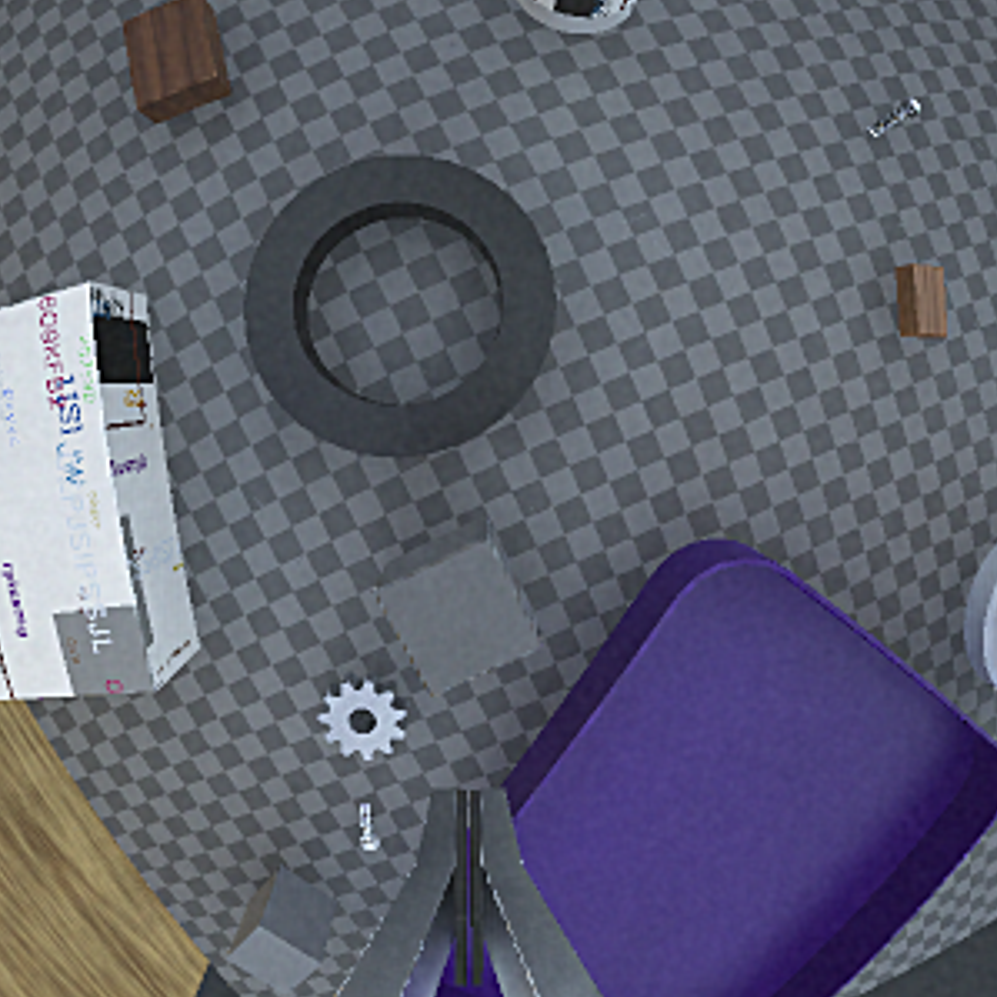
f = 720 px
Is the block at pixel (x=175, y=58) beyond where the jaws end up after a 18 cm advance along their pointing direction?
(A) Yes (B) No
(B) No

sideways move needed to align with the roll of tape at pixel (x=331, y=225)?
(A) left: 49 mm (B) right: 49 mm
(A) left: 49 mm

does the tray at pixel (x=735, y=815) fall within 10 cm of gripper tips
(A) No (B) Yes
(A) No

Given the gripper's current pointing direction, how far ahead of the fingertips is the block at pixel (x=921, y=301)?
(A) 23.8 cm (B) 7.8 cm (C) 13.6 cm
(C) 13.6 cm

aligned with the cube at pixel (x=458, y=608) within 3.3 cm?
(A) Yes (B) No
(A) Yes

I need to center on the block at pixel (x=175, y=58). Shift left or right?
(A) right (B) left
(B) left

